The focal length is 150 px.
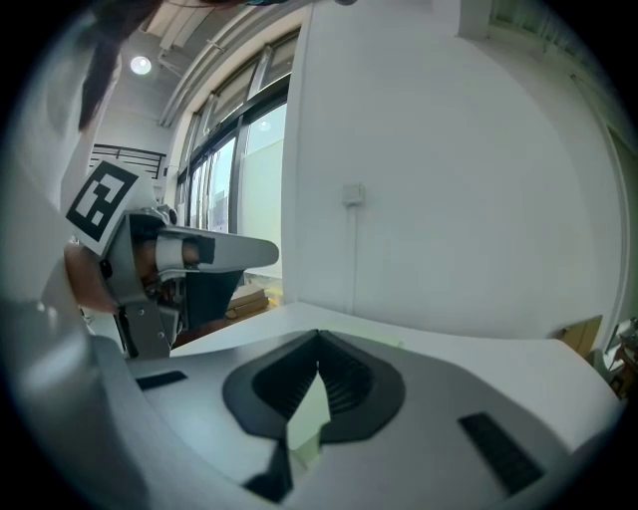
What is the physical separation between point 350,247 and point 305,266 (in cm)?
24.1

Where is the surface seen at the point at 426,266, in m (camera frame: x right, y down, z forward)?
(0.390, 0.046, 0.482)

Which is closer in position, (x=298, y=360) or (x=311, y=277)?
(x=298, y=360)

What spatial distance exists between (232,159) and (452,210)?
6.603ft

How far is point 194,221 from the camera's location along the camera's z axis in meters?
2.19

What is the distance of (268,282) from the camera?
4.634 ft

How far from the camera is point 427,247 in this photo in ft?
1.57

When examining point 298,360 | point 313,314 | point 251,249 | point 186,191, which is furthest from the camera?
point 186,191

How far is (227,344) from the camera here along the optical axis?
15.39 inches

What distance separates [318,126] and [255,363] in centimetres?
92.4

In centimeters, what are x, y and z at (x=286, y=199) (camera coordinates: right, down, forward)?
(-16.8, -27.8, 73.4)

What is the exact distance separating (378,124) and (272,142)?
119.2cm

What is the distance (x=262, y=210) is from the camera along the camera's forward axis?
4.450ft

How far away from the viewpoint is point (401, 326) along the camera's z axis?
528 mm

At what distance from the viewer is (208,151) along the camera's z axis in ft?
6.24

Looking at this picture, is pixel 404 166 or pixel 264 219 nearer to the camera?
pixel 404 166

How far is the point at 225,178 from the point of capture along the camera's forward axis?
162.2 centimetres

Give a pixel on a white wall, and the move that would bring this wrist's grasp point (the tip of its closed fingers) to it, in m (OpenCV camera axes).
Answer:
[449, 180], offset (0.483, -0.322, 0.311)
